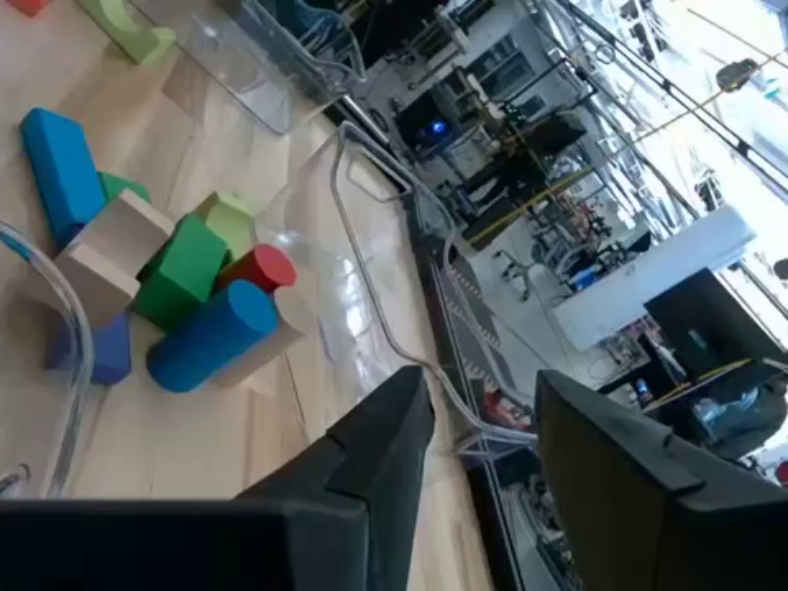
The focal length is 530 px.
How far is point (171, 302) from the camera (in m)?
0.271
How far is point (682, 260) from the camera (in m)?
4.155
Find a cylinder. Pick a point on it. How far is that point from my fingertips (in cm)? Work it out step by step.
Where the fingertips would meet: at (486, 388), depth ≈ 10.9 cm
Cylinder: at (233, 322), depth ≈ 24.4 cm
Forward = object depth − fingertip depth = 24.4 − 10.9 = 13.5 cm
Right of the fingertips ≈ -10.4 cm
Down from the fingertips ≈ -0.7 cm
Total distance = √(forward² + right² + down²) = √(13.5² + (-10.4)² + (-0.7)²) = 17.1 cm
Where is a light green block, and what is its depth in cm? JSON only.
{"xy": [146, 41], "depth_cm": 39.9}
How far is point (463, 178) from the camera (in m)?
4.472
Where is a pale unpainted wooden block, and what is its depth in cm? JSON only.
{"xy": [127, 232], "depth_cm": 24.7}
